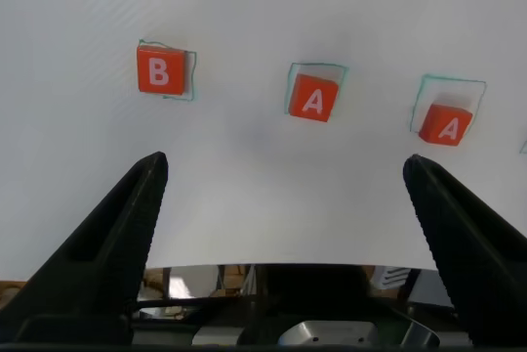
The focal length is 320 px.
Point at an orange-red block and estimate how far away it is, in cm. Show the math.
Pixel: (161, 65)
Edge pixels: (138, 69), (184, 69)
Apparent size = 184 - 138 = 46 px
Actual size ≈ 3.1 cm
Depth = focal length * actual size / apparent size = 320 * 3.1 / 46 = 21.6 cm
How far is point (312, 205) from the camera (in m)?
0.302
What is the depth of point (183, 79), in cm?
22.1
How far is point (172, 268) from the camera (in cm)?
33.3
